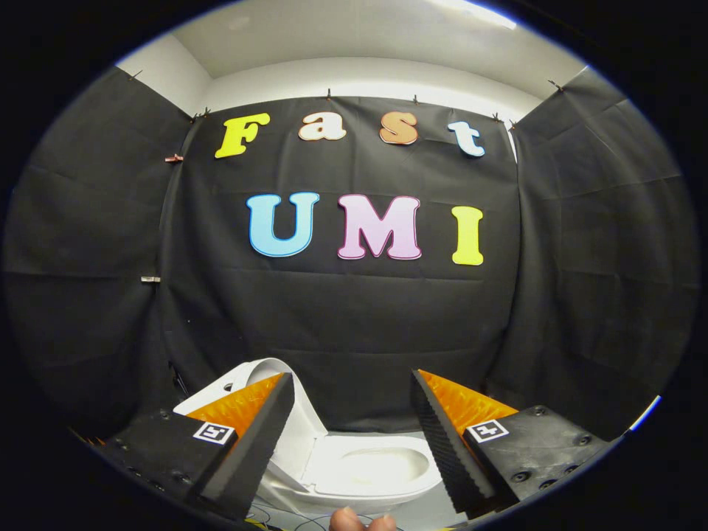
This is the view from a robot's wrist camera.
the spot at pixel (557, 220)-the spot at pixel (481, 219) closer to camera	The spot at pixel (557, 220).
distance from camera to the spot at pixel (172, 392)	92.2 centimeters.
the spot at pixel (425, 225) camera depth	100.3 centimeters.
